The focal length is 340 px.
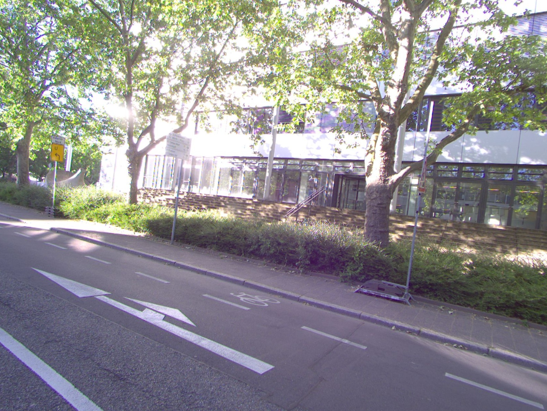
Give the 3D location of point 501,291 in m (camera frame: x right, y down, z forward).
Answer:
(4.60, 1.68, 6.76)

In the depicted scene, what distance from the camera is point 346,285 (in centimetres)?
803

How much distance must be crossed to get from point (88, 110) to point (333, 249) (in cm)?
1866

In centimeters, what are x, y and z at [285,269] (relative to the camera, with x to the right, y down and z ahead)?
(32, 166, 911)

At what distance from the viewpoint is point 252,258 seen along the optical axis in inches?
388

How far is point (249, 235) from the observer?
10.5 meters

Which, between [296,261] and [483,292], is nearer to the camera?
[483,292]

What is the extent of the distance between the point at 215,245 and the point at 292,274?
3.28m

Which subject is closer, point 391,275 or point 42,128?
point 391,275

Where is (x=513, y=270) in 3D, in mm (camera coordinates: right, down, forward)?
(5616, 1449, 7866)

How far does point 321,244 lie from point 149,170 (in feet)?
93.6

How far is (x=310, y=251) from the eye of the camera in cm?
881

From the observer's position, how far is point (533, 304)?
21.3ft

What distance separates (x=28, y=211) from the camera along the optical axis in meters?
16.7

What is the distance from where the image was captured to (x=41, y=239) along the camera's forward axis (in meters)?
9.77

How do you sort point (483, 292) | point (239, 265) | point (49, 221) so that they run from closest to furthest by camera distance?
1. point (483, 292)
2. point (239, 265)
3. point (49, 221)

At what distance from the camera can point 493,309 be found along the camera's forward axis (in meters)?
6.79

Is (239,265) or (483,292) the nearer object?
(483,292)

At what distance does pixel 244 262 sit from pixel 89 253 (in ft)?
13.2

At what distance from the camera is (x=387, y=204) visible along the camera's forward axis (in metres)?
8.59

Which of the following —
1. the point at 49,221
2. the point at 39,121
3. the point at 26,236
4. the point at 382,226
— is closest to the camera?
the point at 382,226

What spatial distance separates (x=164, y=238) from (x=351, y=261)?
689 cm

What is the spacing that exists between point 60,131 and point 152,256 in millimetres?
16917
